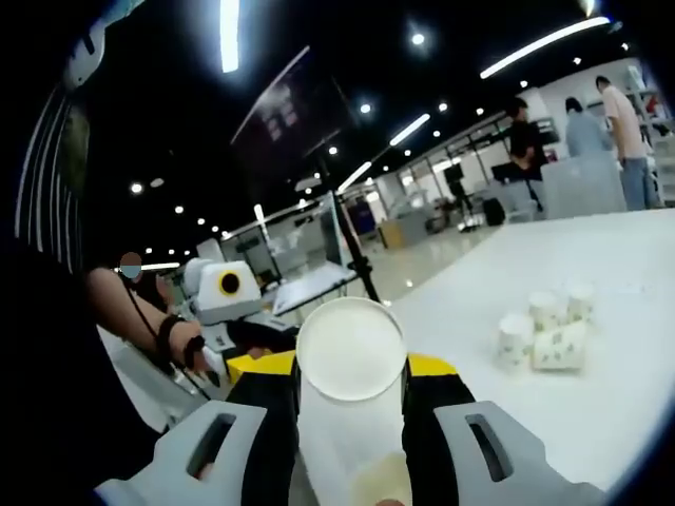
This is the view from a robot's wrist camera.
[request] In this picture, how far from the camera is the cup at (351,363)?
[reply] 0.09m
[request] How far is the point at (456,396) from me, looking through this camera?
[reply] 0.06m
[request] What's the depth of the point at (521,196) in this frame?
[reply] 2.92m
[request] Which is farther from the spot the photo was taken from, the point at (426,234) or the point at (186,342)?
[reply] The point at (426,234)
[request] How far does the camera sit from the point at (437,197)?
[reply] 5.18m
